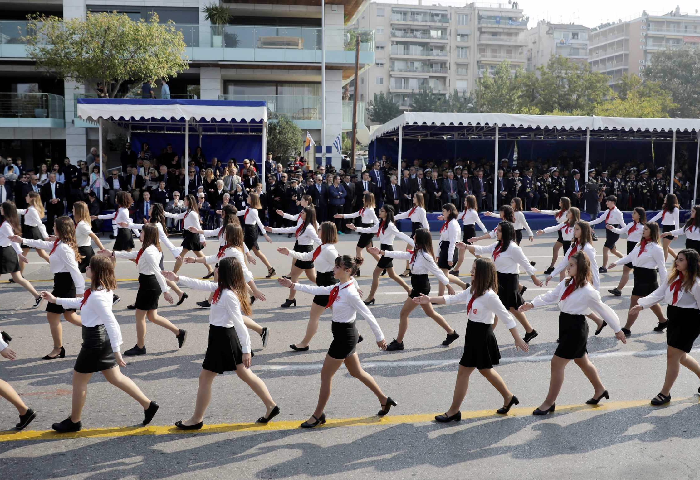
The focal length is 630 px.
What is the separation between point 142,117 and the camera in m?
17.5

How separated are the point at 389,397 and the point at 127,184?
15.2 meters

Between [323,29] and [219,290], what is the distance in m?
24.1

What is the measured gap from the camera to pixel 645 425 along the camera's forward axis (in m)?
5.56

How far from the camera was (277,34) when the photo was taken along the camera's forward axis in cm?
2834

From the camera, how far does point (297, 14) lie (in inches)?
1235

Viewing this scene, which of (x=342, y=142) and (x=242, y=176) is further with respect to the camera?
(x=342, y=142)

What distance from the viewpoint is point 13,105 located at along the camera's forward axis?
27.2m

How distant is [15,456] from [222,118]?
1409 cm

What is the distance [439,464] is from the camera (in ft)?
15.9

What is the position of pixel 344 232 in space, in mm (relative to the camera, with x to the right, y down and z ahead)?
(-157, -238, 18642)

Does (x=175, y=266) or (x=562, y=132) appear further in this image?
(x=562, y=132)

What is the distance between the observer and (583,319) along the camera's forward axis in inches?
226

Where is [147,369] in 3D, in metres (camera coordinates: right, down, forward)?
(-2.23, 1.42, 6.97)

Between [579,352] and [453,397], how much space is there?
121 cm

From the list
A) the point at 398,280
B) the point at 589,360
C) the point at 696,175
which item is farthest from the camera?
the point at 696,175

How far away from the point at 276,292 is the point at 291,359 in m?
3.60

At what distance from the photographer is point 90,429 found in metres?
5.42

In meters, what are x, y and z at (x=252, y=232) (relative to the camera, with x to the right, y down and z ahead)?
(-1.75, -0.14, 11.36)

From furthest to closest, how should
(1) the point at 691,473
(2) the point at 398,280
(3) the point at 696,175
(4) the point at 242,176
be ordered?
1. (3) the point at 696,175
2. (4) the point at 242,176
3. (2) the point at 398,280
4. (1) the point at 691,473

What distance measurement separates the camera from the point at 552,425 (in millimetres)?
5562

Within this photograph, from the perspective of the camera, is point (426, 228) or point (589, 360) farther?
point (426, 228)

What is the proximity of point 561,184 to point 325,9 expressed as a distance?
621 inches
